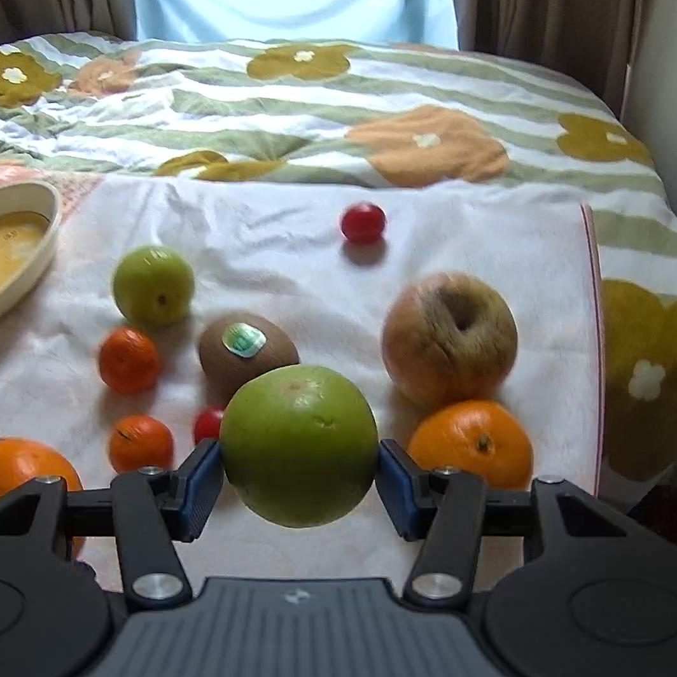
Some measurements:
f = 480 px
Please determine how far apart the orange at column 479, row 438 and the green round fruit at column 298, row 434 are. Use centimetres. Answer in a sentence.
Measured point to point, the orange at column 479, row 438 and the green round fruit at column 298, row 434 are 10.8 cm apart.
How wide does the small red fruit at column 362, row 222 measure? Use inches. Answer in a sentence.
The real-world width of the small red fruit at column 362, row 222 is close to 1.2 in.
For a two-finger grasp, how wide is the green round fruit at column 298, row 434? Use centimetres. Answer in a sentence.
The estimated width of the green round fruit at column 298, row 434 is 4.2 cm.
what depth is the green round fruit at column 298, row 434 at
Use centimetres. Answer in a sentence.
From the viewpoint of this photo, the green round fruit at column 298, row 434 is 11.7 cm away.
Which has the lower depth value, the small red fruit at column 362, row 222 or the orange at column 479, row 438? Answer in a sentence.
Of the two, the small red fruit at column 362, row 222 and the orange at column 479, row 438, the one nearest the camera is the orange.
